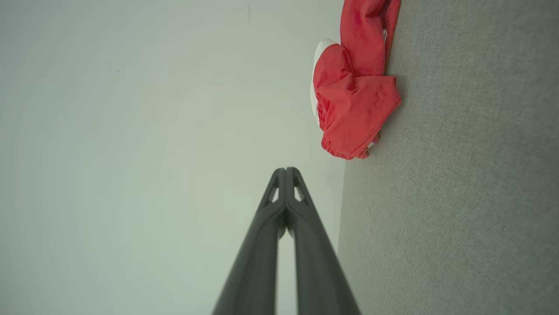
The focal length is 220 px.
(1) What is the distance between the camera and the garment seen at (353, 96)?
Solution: 0.232 metres
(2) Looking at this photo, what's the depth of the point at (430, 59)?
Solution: 0.163 metres
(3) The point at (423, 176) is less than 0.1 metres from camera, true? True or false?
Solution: false
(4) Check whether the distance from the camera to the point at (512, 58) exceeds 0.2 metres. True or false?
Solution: false
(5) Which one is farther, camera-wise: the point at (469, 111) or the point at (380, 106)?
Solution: the point at (380, 106)
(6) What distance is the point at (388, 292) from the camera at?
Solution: 0.264 metres
